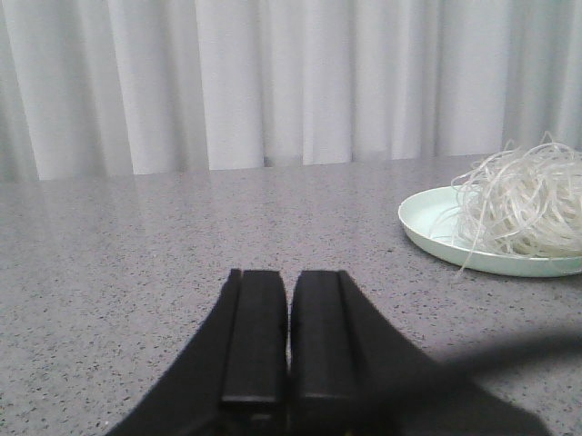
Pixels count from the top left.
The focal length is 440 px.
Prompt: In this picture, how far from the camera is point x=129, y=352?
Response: 27.4 cm

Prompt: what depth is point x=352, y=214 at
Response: 48.6 cm

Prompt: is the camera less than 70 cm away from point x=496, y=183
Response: yep

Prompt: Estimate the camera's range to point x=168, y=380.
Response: 7.2 cm

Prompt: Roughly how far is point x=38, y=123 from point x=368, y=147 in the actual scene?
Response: 52.8 cm

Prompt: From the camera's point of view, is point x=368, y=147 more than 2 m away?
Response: nope

